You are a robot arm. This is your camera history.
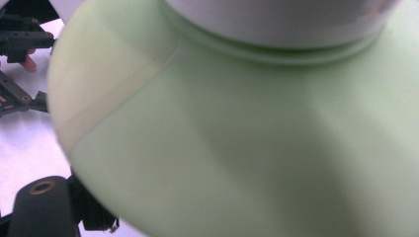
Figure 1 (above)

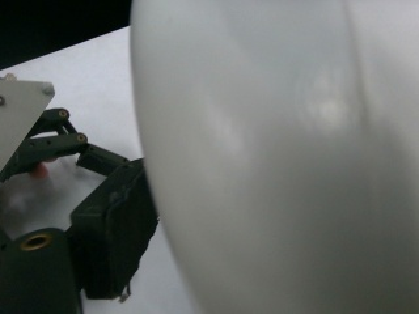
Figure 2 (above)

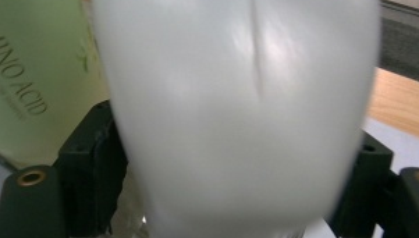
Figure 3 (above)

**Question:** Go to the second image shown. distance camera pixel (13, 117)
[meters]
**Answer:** 0.141 m from the camera.

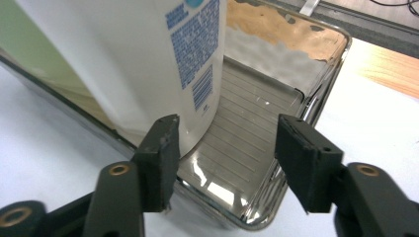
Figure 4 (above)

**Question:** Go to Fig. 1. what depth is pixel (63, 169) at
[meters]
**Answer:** The depth is 0.222 m.

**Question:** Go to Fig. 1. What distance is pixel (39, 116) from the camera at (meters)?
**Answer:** I'd say 0.256 m.

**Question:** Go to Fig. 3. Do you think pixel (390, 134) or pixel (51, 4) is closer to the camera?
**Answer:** Pixel (51, 4), I think.

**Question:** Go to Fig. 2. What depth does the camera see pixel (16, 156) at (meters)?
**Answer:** Roughly 0.182 m.

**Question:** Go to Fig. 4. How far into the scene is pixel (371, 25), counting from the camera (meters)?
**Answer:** The camera is 1.236 m from pixel (371, 25).

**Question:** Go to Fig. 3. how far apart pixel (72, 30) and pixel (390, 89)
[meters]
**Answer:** About 0.322 m.

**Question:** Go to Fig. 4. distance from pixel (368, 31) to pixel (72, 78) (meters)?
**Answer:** They're about 1.539 m apart.

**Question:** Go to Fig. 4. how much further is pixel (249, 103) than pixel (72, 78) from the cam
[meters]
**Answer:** 0.084 m behind.

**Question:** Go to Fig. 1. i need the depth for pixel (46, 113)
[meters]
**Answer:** 0.259 m from the camera.

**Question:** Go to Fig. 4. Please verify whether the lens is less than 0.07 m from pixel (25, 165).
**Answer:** No.

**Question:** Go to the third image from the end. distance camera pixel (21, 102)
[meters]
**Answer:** 0.146 m from the camera.

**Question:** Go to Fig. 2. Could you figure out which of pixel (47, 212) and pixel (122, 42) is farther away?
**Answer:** Looks like pixel (122, 42).

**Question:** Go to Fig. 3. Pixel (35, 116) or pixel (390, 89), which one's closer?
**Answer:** That's pixel (35, 116).

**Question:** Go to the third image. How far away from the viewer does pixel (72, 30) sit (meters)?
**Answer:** Somewhere near 0.120 m.

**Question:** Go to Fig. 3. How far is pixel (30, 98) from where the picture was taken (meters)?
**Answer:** It's roughly 0.122 m from the lens.

